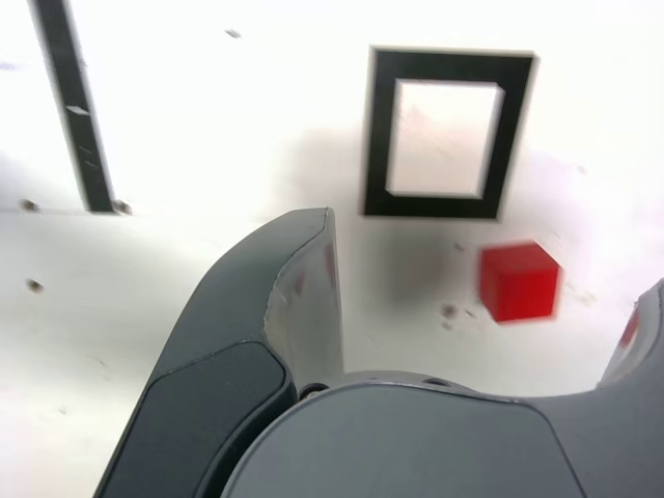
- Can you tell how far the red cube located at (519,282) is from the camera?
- 0.257 meters
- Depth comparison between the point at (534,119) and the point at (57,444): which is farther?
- The point at (57,444)
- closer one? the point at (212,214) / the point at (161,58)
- The point at (161,58)
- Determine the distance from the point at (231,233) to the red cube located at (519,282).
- 0.195 meters
